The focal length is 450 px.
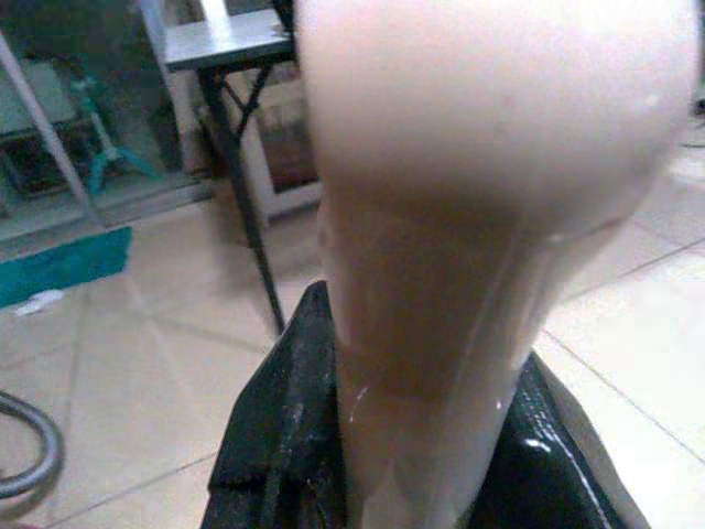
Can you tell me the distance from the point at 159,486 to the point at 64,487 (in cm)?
18.0

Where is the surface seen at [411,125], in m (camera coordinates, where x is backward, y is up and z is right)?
(-0.049, 0.016, 0.006)

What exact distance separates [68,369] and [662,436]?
1233 millimetres

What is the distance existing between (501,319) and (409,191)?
21mm

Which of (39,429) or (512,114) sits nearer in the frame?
(512,114)

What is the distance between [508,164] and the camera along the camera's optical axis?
0.160 ft

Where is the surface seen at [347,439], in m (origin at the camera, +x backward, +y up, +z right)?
(-0.060, -0.023, -0.001)

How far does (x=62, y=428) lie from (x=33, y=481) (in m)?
0.136

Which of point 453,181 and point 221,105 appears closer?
point 453,181

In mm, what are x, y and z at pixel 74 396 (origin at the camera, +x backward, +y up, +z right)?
(-957, -284, -617)

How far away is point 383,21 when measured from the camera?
1.93 inches

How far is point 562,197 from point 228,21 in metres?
1.048

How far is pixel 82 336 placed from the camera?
109.5cm

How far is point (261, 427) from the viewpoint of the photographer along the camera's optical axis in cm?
5.8

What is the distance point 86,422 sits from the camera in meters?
0.905

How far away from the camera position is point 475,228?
2.05 inches

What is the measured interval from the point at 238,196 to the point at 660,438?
84.6cm

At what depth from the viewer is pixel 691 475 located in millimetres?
715

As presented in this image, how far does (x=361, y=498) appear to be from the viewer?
0.062 meters

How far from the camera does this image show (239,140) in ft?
2.667
